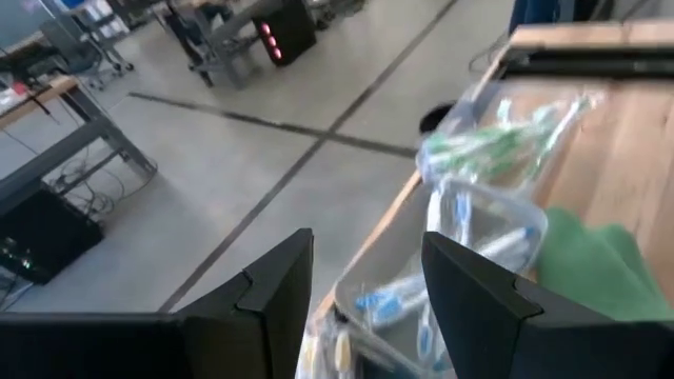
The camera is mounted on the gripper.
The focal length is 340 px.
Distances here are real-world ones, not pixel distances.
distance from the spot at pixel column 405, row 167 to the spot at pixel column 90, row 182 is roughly 2.609 meters
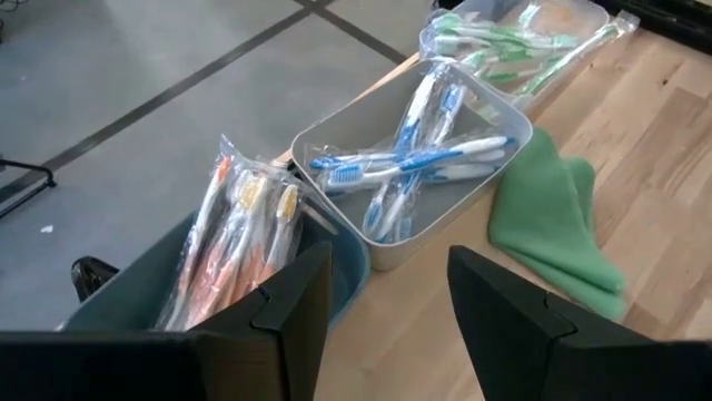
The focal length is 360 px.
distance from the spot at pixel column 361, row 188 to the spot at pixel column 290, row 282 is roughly 0.247 meters
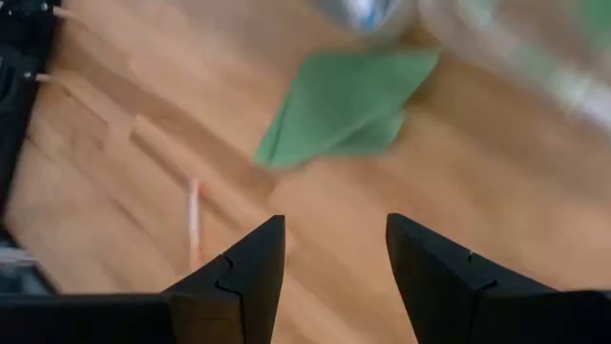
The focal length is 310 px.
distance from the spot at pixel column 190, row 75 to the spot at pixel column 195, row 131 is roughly 0.068 meters
